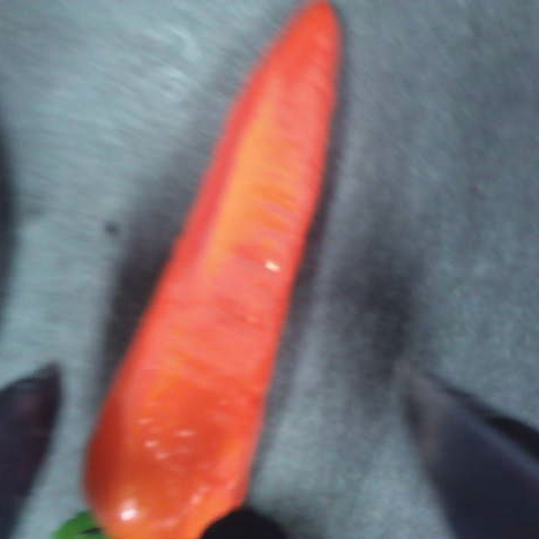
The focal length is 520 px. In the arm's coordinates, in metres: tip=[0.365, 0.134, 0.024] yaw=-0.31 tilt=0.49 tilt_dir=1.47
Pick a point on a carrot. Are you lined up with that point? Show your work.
Carrot: pixel (225, 311)
Where the gripper would land: (233, 375)
Gap right in the image ≈ 0.000 m
Gap up in the image ≈ 0.017 m
Image right, in the arm's axes = (cos(yaw), sin(yaw)) = (cos(-0.31), sin(-0.31)) = (0.952, -0.305)
Image up, in the arm's axes = (-sin(yaw), cos(yaw)) = (0.305, 0.952)
Move = gap right * image right + gap up * image up = 0.000 * (0.952, -0.305) + 0.017 * (0.305, 0.952) = (0.005, 0.016) m
Goal = tip + move = (0.365, 0.134) + (0.005, 0.016) = (0.370, 0.150) m
Length of the move = sqrt(0.005^2 + 0.016^2) = 0.017 m
Lined up (within 0.02 m)? 0.017 < 0.02, so yes
